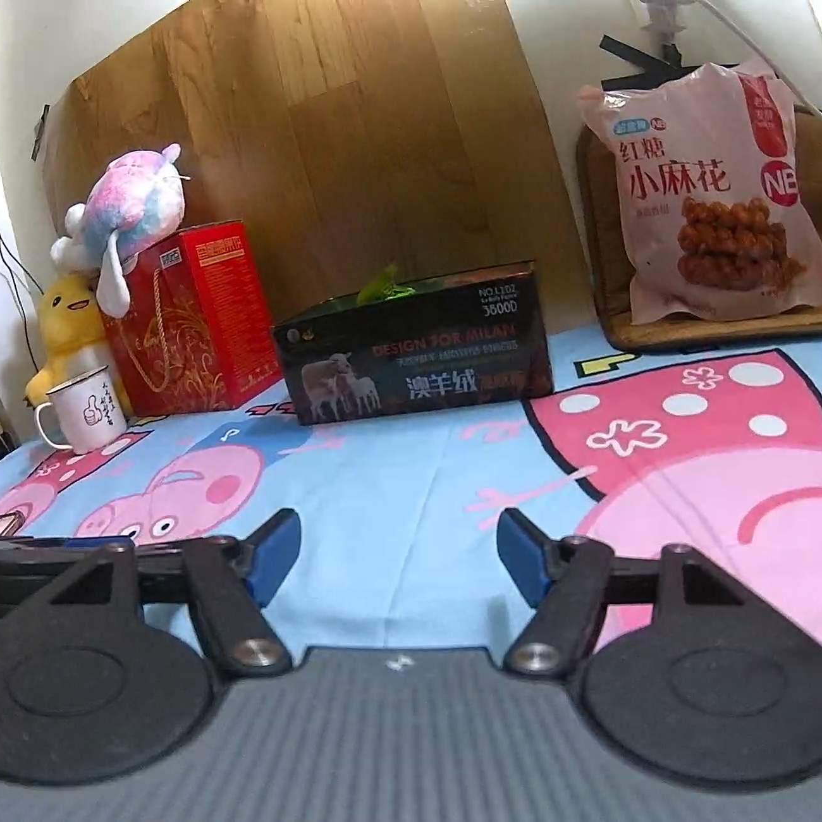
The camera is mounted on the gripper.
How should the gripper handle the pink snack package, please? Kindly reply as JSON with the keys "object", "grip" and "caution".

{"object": "pink snack package", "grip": "gently pinch the edge of the package", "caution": "avoid squeezing hard, as the contents could be crushed"}

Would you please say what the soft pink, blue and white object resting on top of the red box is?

A plush toy

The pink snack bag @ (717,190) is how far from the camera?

0.300 meters.

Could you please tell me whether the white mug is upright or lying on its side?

It is upright

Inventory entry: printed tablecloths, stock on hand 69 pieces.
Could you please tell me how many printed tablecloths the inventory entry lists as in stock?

The entry lists 69 pieces in stock.

